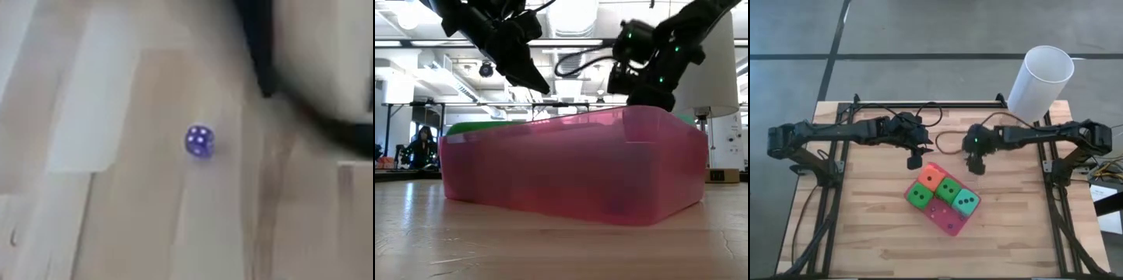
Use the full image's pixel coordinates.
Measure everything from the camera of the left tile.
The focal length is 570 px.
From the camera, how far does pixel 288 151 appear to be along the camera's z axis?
12.88 inches

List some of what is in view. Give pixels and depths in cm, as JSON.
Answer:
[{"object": "tiny purple cube", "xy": [199, 144], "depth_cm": 33.4}]

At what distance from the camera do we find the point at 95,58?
40.7cm

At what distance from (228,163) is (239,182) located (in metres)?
0.01

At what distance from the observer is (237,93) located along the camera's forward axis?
1.183ft

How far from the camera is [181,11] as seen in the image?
0.41m

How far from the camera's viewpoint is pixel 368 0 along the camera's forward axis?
380mm

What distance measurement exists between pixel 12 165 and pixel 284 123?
16.6cm

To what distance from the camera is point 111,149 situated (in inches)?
14.15

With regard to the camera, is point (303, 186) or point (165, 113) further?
point (165, 113)

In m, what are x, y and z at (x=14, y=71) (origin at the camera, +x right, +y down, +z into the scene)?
(-0.111, -0.045, 0.417)

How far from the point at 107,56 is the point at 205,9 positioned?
0.244 feet

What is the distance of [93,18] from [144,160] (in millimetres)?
132

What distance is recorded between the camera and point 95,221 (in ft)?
1.09

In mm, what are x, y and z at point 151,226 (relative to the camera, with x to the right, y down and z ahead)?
(-18, 48, 321)

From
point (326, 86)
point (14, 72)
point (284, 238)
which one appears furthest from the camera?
point (14, 72)

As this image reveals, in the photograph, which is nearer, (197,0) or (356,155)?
(356,155)

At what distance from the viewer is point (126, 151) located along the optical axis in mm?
356
